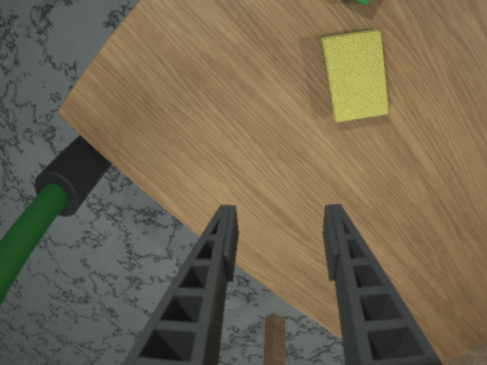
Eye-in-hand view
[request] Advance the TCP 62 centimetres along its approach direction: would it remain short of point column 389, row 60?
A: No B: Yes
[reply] A
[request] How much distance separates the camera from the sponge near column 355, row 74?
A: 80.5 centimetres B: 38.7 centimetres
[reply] B
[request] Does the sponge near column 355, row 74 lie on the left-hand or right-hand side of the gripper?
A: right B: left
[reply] A
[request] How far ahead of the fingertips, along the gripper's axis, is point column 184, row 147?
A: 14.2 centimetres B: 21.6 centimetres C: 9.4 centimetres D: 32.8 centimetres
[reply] D
